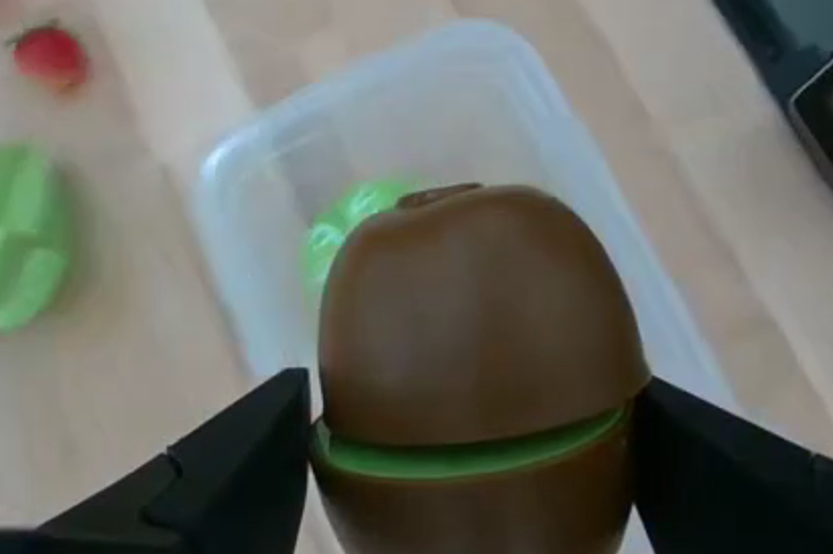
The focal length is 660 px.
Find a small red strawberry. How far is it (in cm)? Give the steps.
Position in the image: (51, 59)
Opposite edges: (34, 26), (66, 90)
Span in the image = √((66 - 34)² + (90 - 26)²) = 72 px
Actual span ≈ 2.8 cm
Depth = focal length · actual span / span in the image = 660 · 2.8 / 72 = 25.7 cm
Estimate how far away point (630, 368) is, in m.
0.090
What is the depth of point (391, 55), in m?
0.265
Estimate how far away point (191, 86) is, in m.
0.283
